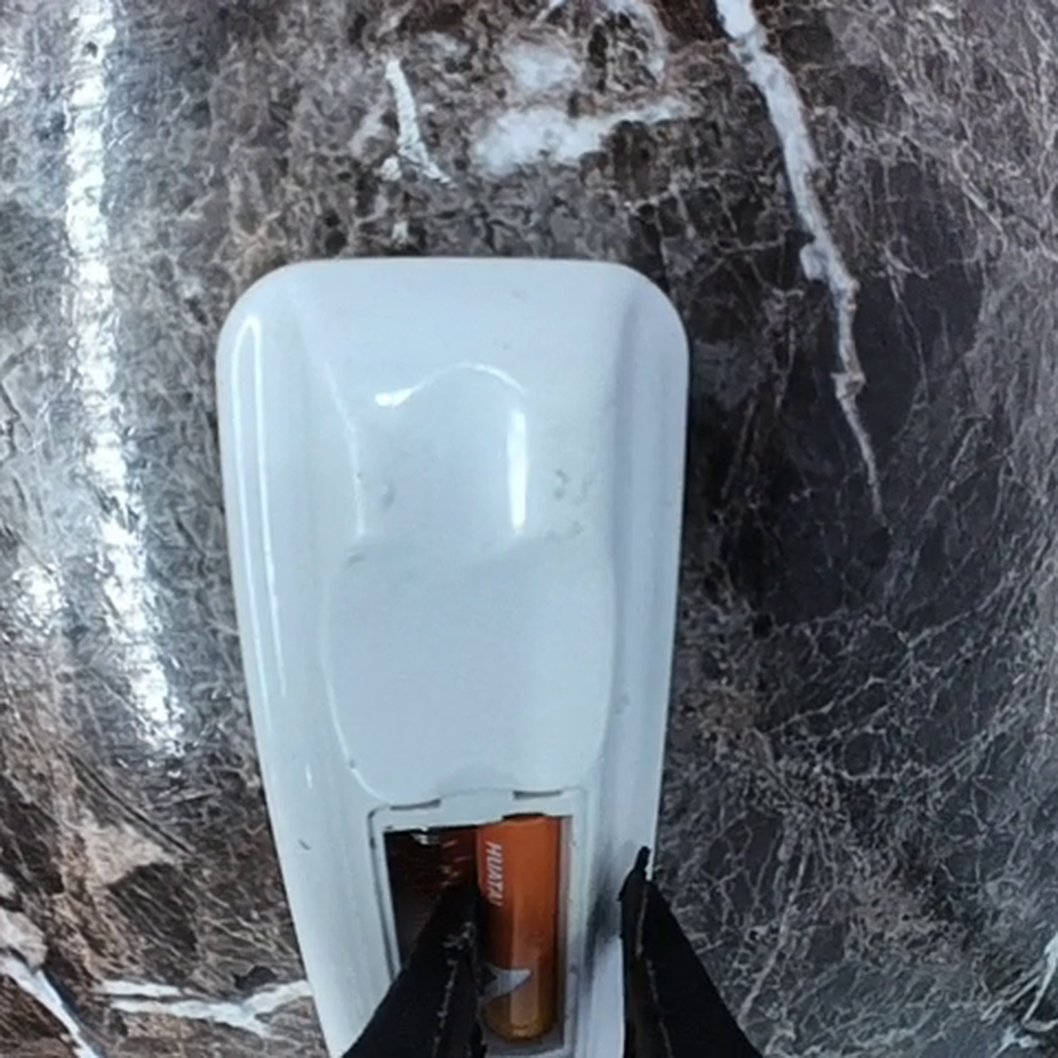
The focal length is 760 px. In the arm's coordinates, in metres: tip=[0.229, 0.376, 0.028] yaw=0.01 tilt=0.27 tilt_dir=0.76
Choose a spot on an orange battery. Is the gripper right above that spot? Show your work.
Orange battery: pixel (516, 849)
Where the gripper would land: (550, 913)
Offset right in the image: about -0.006 m
Offset up in the image: about 0.019 m
Image right, in the arm's axes = (cos(yaw), sin(yaw)) = (cos(0.01), sin(0.01)) = (1.000, 0.010)
Image up, in the arm's axes = (-sin(yaw), cos(yaw)) = (-0.010, 1.000)
Move = offset right * image right + offset up * image up = -0.006 * (1.000, 0.010) + 0.019 * (-0.010, 1.000) = (-0.006, 0.019) m
Goal = tip + move = (0.229, 0.376) + (-0.006, 0.019) = (0.223, 0.395) m
Length of the move = sqrt((-0.006)^2 + 0.019^2) = 0.01992 m
Lined up (within 0.02 m)? 0.01992 < 0.02, so yes
